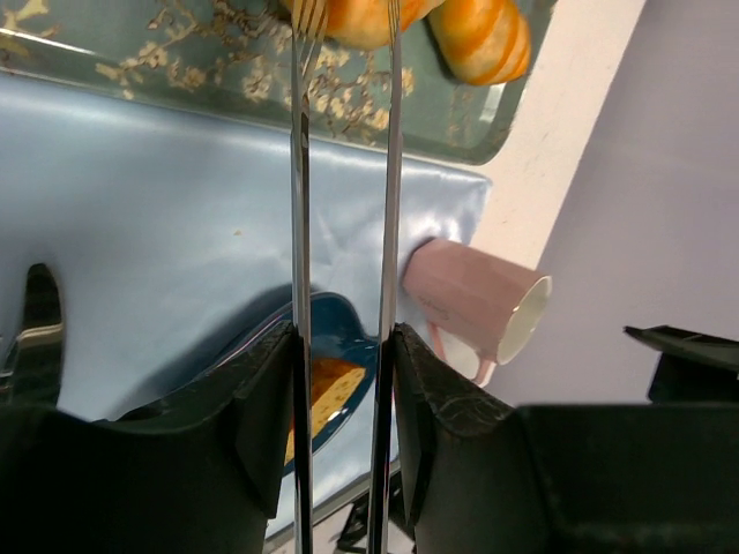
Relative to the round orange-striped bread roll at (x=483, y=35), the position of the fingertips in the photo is lower.
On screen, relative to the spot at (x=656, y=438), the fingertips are higher.
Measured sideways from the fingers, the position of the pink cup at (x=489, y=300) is 10.6 centimetres to the right.
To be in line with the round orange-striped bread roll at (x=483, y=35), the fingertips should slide 8.4 centimetres to the right.
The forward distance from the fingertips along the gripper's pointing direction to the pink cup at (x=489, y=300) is 13.4 centimetres.
